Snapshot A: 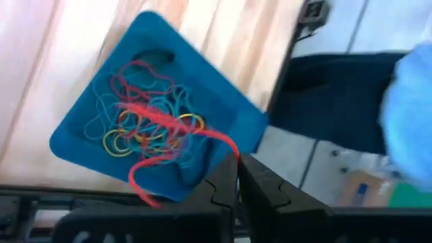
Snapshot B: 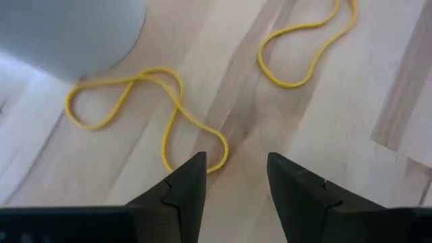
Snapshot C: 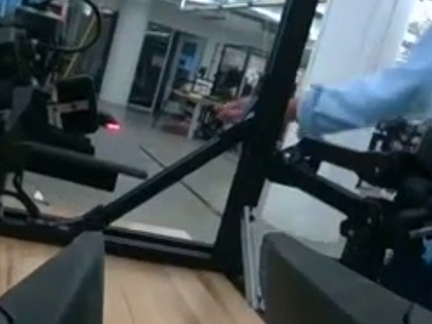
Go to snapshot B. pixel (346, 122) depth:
14.0 centimetres
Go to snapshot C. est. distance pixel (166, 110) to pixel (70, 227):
380.7 centimetres
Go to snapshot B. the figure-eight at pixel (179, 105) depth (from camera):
14.3 centimetres
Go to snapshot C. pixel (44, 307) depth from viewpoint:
7.0 centimetres
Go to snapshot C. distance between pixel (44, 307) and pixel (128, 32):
442.5 centimetres
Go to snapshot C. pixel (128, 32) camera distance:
432.2 centimetres
